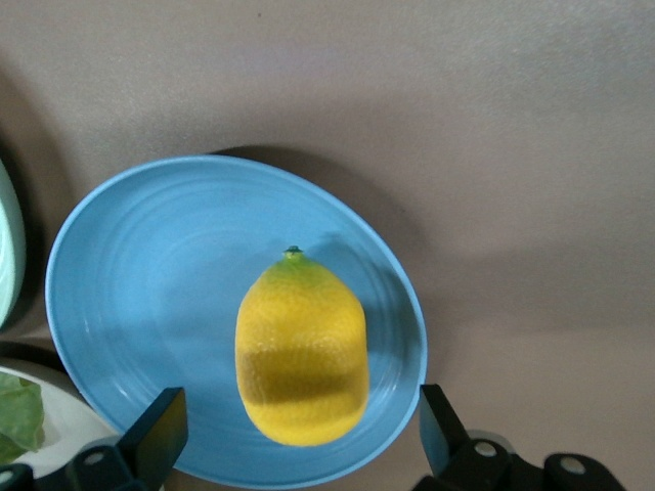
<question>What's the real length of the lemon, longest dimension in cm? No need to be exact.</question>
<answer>9 cm</answer>
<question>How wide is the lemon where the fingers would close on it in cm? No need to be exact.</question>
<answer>6 cm</answer>
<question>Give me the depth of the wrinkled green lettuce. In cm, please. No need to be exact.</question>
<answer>27 cm</answer>
